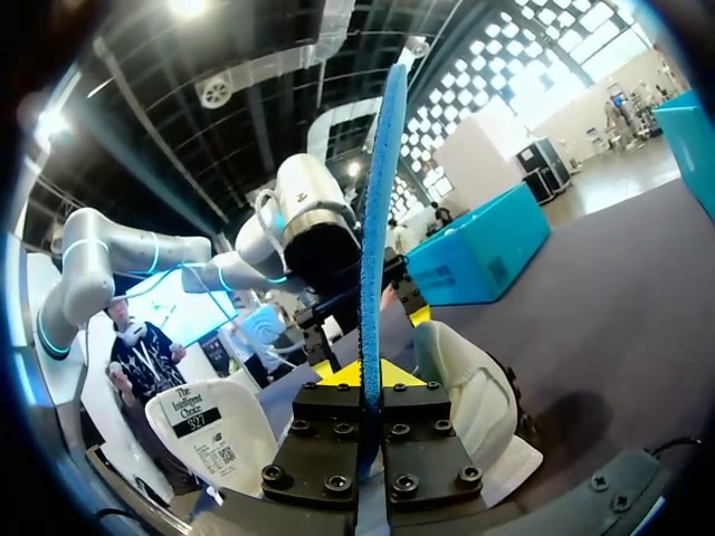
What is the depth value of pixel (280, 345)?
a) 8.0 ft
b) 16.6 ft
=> a)
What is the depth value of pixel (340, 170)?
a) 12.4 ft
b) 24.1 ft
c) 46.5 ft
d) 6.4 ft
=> b)
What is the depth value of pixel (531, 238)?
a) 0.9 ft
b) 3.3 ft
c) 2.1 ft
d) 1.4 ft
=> d)
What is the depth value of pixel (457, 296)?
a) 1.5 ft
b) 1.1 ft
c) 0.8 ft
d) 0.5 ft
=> a)
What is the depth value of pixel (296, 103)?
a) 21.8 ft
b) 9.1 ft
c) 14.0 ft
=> c)
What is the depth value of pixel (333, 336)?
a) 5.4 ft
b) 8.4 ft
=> a)
